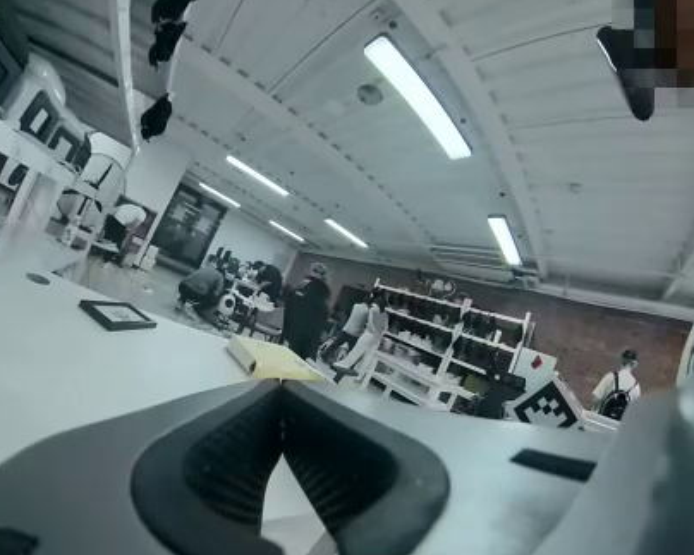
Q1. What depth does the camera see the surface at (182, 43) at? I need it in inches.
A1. 66.0

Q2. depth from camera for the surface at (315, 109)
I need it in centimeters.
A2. 249.2

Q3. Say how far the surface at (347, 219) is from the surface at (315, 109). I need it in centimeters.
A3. 245.4

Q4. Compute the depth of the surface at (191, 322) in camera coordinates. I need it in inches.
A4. 115.9

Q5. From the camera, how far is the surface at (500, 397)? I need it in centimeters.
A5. 301.2

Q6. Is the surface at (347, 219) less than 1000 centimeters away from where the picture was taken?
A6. yes

